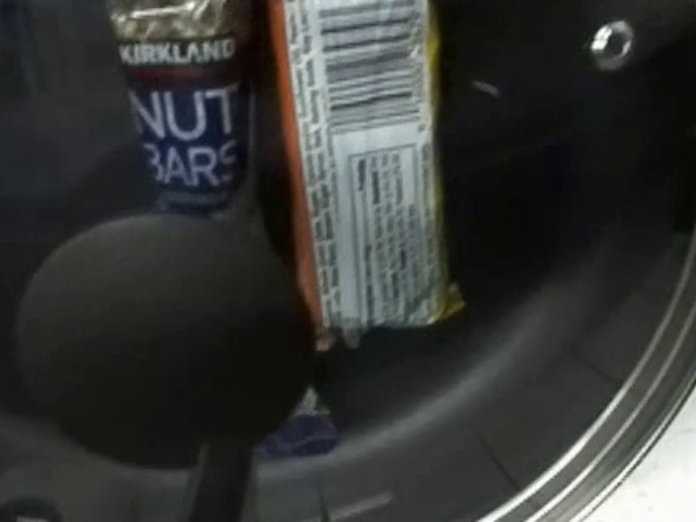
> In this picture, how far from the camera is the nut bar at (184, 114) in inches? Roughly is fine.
12 inches
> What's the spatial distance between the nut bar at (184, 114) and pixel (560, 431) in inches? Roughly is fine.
6 inches
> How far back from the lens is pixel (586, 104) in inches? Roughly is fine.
13 inches
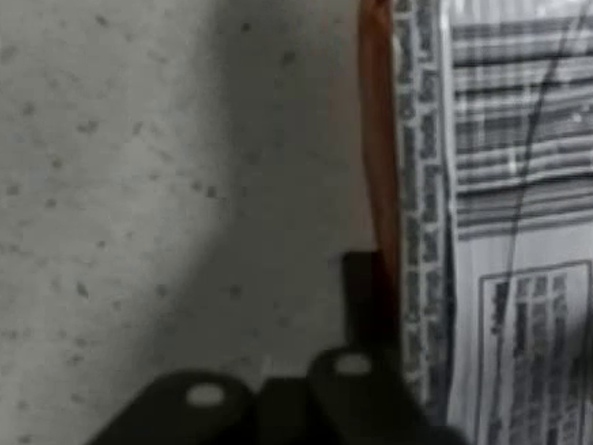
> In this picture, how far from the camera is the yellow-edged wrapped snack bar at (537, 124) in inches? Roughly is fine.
5 inches
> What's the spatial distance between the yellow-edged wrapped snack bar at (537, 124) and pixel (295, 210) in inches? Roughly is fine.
3 inches
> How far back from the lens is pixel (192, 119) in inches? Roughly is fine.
8 inches
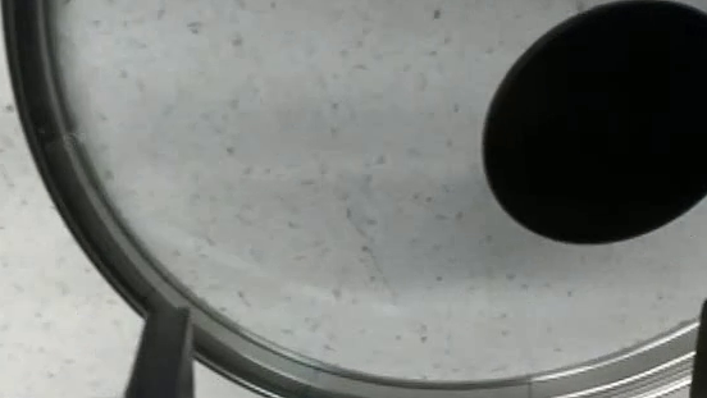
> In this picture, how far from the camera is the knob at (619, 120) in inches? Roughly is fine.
8 inches
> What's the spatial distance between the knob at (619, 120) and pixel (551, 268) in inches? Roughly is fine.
4 inches
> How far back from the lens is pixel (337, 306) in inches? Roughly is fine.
12 inches
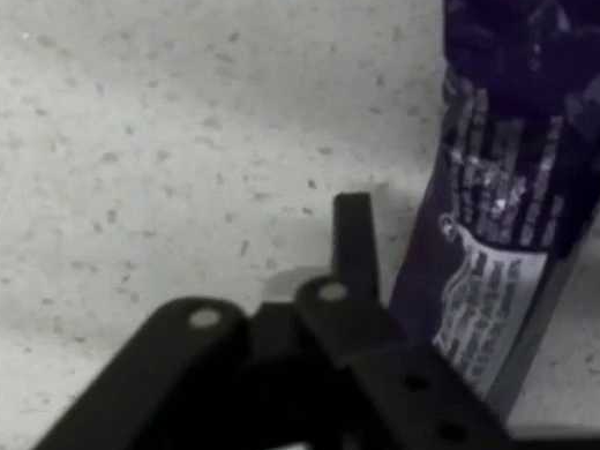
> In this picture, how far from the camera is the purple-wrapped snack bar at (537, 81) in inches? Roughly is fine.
6 inches
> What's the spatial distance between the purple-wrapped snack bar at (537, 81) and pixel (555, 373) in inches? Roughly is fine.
4 inches
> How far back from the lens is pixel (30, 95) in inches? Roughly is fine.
7 inches
